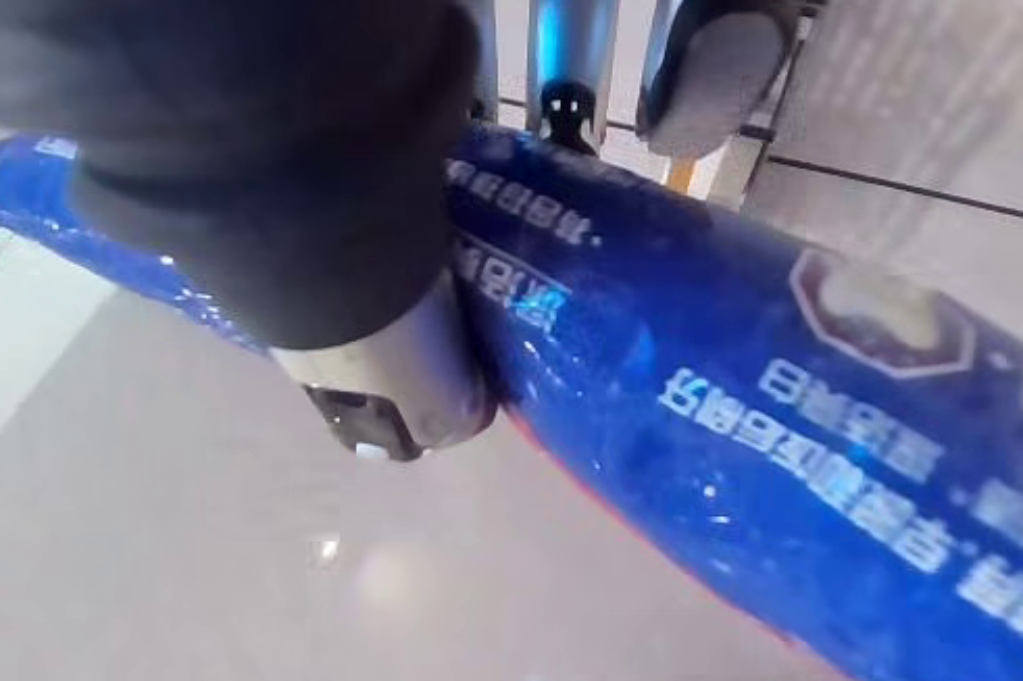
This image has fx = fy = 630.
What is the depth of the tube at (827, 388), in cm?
8.3
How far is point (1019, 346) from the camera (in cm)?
7.9
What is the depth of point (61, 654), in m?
0.88
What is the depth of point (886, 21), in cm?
35.7
